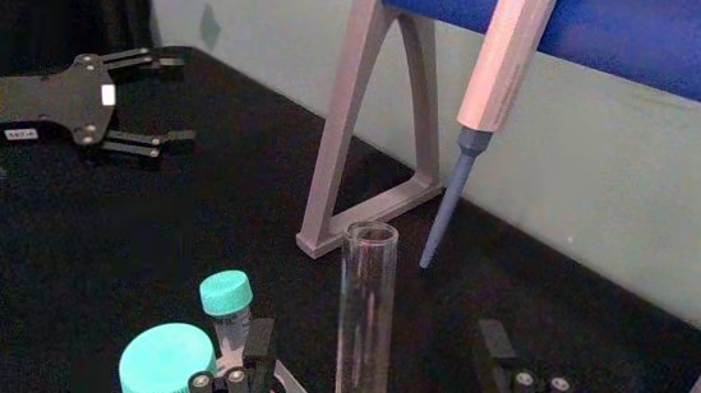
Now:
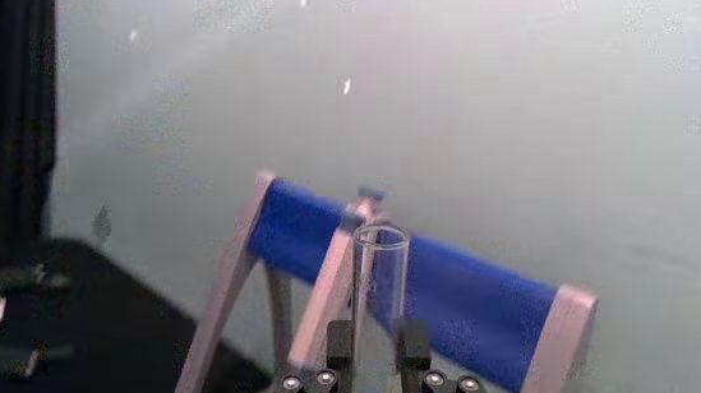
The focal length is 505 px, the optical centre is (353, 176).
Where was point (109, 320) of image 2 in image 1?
[233, 119]
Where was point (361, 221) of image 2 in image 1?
out of view
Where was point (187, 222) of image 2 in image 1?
[298, 5]
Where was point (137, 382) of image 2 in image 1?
[271, 175]
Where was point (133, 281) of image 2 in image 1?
[250, 81]
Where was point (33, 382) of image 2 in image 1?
[171, 178]
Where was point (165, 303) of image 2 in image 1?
[286, 100]
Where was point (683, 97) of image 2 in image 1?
out of view
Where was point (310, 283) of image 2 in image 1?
[479, 29]
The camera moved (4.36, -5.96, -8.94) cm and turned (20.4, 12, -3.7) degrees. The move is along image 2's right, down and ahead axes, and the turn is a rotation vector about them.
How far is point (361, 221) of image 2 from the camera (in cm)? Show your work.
Same point in image 1: out of view, so can't triangulate
Depth ≈ 35.6 cm
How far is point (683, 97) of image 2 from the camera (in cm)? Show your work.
Same point in image 1: out of view, so can't triangulate
Depth ≈ 34.8 cm
